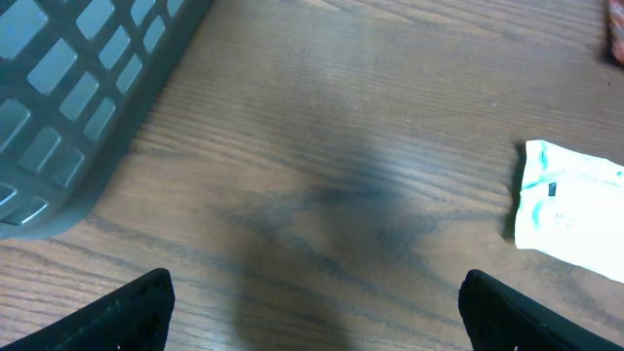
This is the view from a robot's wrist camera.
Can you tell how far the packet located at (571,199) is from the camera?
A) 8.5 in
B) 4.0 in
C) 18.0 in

A)

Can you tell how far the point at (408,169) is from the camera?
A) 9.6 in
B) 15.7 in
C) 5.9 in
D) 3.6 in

A)

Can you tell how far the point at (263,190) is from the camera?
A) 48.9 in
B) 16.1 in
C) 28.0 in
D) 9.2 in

D)

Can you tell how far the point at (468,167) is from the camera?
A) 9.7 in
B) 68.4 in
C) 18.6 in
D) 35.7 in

A)

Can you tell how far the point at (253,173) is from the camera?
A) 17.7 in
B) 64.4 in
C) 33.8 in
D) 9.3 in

D)

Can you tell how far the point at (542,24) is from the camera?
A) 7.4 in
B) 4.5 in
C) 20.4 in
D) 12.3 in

D)

